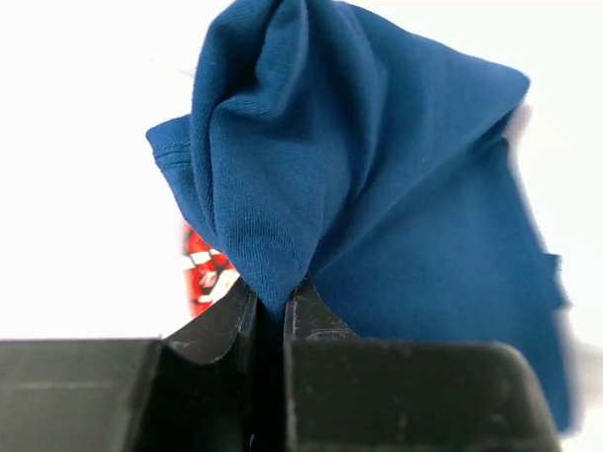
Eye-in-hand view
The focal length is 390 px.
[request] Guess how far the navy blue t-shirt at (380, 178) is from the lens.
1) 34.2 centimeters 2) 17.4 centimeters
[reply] 2) 17.4 centimeters
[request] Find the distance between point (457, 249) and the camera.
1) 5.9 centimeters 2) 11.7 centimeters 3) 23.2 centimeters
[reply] 3) 23.2 centimeters
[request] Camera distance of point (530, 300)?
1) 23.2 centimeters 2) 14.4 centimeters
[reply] 1) 23.2 centimeters
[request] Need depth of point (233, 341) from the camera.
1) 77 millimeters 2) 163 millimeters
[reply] 1) 77 millimeters
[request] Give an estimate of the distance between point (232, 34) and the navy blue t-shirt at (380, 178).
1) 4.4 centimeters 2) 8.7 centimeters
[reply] 2) 8.7 centimeters
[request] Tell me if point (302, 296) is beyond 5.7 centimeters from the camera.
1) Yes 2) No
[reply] 1) Yes
